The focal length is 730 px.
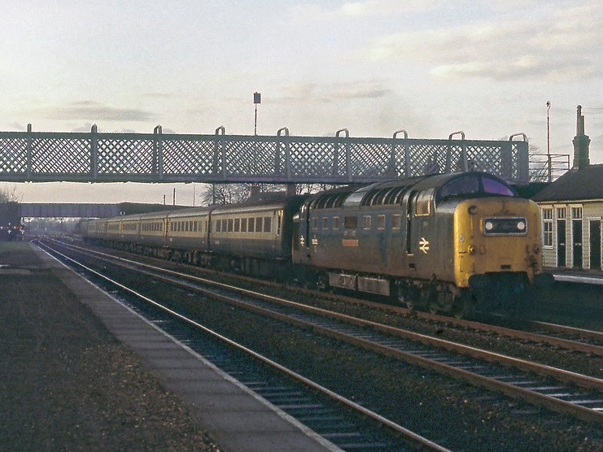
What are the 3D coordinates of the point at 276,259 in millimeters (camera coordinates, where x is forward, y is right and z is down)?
(28287, -980, 1313)

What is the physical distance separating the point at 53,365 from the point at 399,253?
30.6 feet

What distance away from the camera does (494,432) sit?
8.26 meters

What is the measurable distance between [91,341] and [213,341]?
245 cm

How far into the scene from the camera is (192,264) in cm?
4643

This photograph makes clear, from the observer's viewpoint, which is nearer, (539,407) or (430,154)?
(539,407)

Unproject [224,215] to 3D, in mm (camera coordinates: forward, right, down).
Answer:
(36880, -3913, -515)

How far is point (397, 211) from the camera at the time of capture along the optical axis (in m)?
18.7

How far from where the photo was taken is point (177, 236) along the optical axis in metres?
48.1

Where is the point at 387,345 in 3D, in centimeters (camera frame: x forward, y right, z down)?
(1406, 167, 231)

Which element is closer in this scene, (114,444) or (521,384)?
(114,444)

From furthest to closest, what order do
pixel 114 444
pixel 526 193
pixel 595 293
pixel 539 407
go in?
pixel 526 193 → pixel 595 293 → pixel 539 407 → pixel 114 444

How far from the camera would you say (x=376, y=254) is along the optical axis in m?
19.7

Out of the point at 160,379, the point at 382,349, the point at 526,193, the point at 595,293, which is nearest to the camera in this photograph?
the point at 160,379

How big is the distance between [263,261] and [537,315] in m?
13.6

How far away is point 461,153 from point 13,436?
39301 millimetres

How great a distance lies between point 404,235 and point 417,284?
126 cm

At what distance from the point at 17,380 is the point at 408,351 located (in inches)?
263

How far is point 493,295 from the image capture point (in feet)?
54.3

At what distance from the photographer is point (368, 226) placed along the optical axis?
2022 cm

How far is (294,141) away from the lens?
42600 millimetres

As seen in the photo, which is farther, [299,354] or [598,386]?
[299,354]

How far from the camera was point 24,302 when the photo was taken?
22.5 meters
